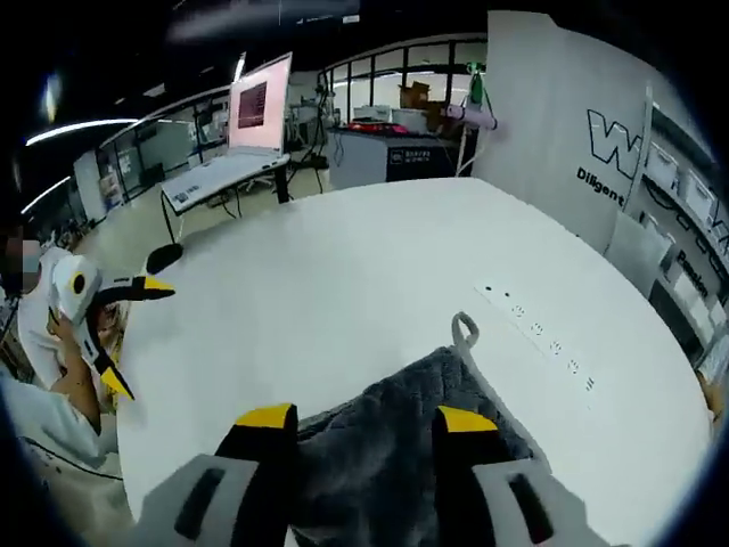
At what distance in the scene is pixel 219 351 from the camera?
250 mm

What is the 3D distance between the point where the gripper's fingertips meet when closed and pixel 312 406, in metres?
0.12

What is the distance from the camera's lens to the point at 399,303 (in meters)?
0.32

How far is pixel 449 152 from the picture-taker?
205.0 centimetres

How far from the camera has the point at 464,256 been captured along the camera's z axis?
1.349 feet

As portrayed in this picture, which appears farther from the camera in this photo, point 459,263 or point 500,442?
point 459,263

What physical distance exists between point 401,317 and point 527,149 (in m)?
2.54

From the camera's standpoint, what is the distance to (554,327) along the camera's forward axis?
291 mm

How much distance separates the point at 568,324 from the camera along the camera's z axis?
0.29 metres

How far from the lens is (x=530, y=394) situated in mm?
217

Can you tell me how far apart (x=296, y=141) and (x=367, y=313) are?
4521mm

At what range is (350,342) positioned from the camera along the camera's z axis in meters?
0.27

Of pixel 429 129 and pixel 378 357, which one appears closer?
pixel 378 357

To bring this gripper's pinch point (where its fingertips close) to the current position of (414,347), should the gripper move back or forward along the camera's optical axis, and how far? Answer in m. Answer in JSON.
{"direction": "forward", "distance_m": 0.144}

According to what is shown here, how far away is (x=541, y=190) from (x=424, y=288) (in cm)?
244.2

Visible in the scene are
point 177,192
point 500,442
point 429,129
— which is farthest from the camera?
point 429,129

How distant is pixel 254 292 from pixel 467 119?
218.0 cm

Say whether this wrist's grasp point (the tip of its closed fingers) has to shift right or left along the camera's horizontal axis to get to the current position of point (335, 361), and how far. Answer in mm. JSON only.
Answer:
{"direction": "left", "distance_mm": 44}

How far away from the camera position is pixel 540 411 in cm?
19.8

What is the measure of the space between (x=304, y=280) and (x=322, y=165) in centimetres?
374.6

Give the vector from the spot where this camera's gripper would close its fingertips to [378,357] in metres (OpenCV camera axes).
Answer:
(0.003, 0.018, 0.133)

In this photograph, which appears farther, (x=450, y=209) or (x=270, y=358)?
(x=450, y=209)

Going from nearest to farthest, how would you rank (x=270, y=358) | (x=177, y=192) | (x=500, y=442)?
(x=500, y=442), (x=270, y=358), (x=177, y=192)

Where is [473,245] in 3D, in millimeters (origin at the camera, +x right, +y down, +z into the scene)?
(217, -93, 444)

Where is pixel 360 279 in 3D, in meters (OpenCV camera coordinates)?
(-0.008, -0.018, 0.354)

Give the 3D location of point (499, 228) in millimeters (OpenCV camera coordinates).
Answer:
(333, -158, 517)

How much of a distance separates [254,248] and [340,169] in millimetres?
2437
